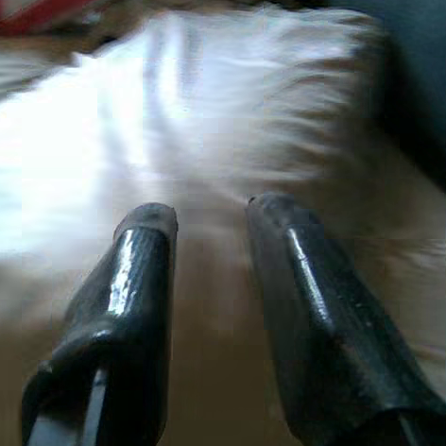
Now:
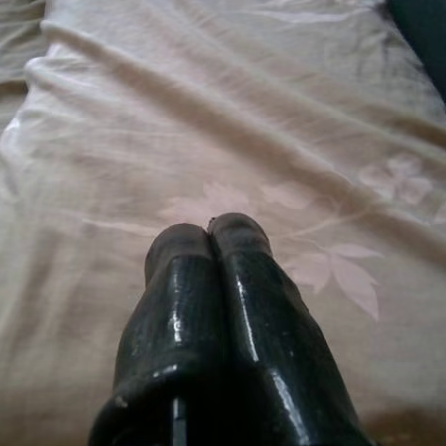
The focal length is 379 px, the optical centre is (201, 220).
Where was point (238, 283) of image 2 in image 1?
on the gripper
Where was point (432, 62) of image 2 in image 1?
out of view
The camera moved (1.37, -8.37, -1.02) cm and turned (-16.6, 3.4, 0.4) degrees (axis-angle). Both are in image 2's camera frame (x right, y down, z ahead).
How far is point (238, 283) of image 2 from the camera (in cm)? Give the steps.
Same point in image 1: it moves with the camera, so can't triangulate
Depth ≈ 6.7 cm
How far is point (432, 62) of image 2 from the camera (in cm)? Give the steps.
Same point in image 1: out of view, so can't triangulate
Depth ≈ 37.0 cm
